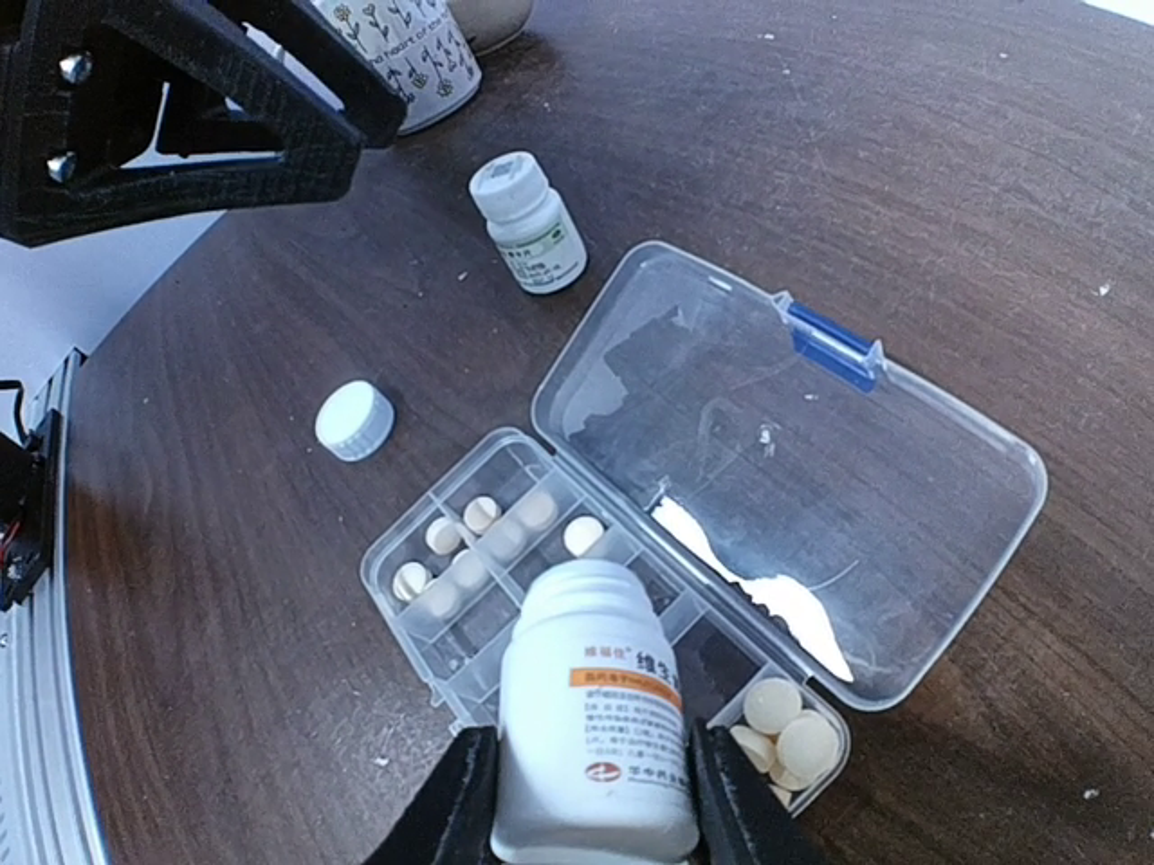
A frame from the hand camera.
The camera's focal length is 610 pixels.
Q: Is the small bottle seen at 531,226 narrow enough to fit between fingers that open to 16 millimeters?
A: no
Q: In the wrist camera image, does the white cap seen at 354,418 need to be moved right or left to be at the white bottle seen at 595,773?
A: right
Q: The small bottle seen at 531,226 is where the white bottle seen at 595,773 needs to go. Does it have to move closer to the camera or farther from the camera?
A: farther
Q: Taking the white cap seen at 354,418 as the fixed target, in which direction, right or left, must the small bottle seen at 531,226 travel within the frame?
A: left
